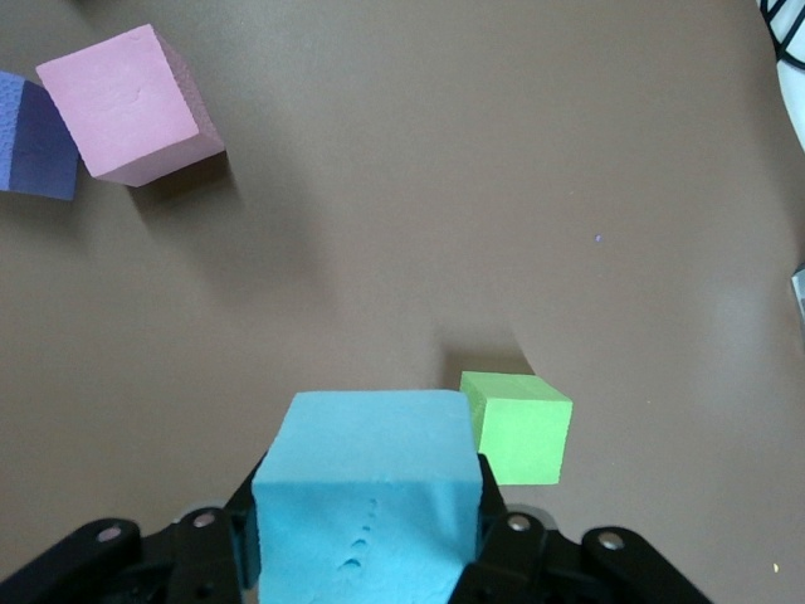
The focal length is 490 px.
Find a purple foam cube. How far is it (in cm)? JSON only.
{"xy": [38, 147], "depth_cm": 27.1}
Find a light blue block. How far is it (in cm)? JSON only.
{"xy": [367, 483], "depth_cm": 12.0}
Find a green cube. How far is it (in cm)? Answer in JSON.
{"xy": [521, 414], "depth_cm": 31.5}
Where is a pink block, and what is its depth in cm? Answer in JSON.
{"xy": [123, 93], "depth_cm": 25.7}
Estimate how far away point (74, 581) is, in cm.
9.2
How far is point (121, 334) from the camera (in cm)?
33.0
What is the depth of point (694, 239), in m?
0.38
